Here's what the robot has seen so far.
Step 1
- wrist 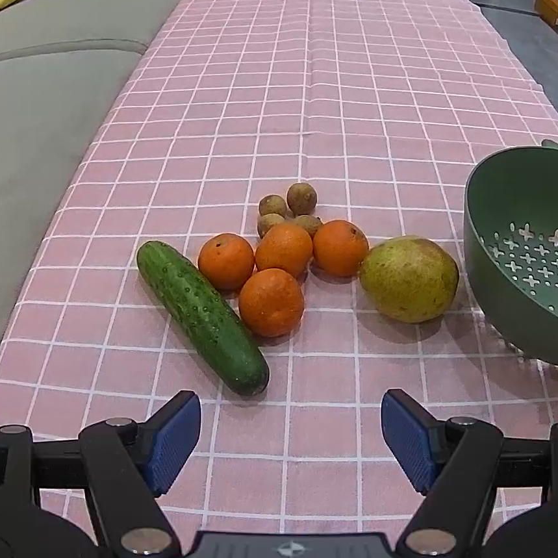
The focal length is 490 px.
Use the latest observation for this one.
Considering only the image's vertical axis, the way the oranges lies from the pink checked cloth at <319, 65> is down.
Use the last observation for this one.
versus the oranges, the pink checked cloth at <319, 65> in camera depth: farther
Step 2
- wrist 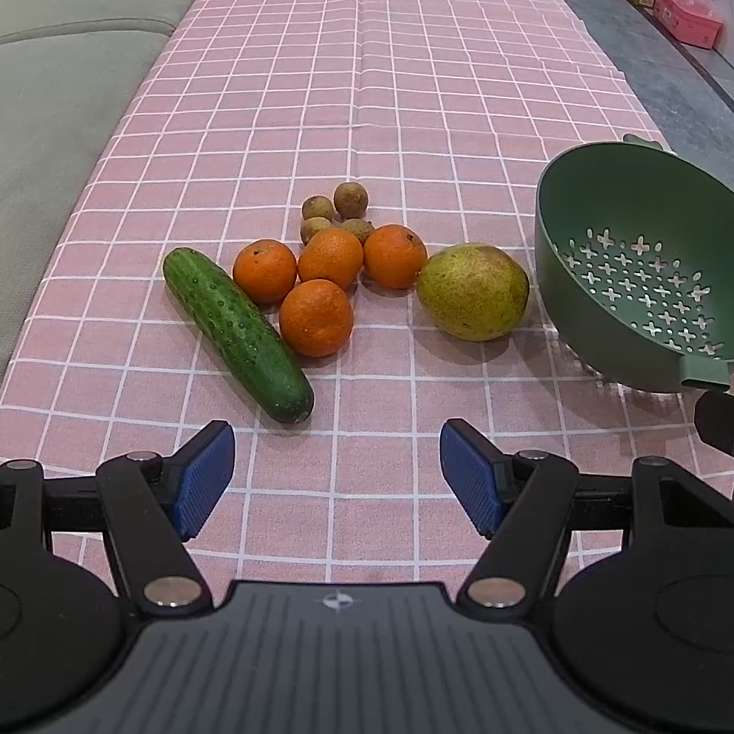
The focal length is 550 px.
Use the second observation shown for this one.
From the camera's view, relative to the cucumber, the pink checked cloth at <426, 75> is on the right.
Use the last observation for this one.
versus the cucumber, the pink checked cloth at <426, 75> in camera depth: farther
